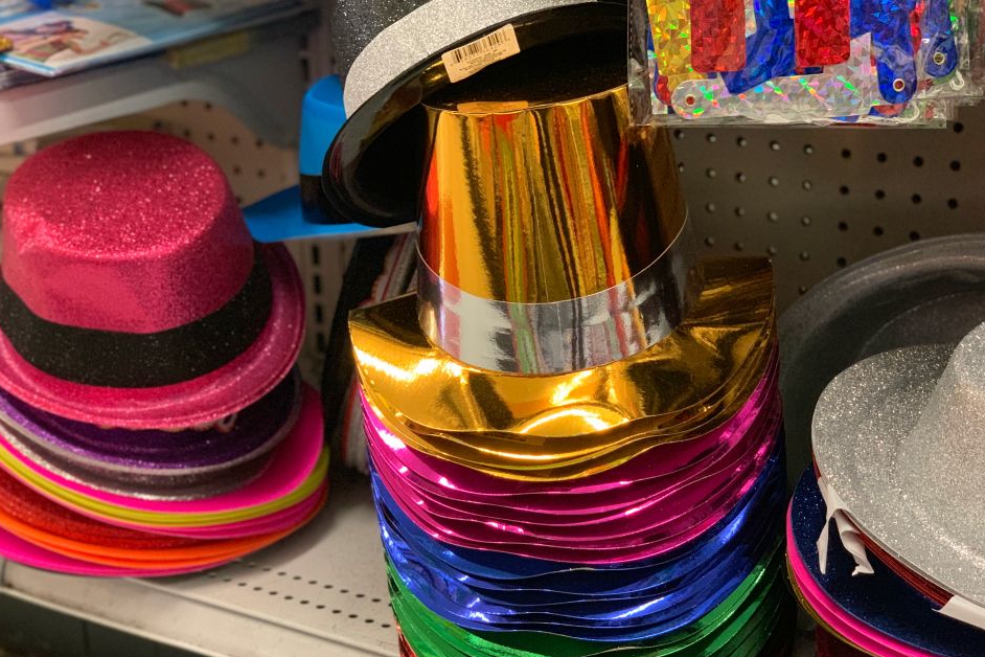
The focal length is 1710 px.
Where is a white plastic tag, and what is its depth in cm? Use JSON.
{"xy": [843, 531], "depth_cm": 99.2}
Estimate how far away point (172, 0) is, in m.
1.333
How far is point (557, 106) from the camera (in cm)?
96.8
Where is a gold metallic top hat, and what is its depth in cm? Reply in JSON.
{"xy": [549, 226], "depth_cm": 98.8}
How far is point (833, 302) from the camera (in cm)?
117.7
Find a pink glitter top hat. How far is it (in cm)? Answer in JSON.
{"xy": [134, 288], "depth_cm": 120.0}
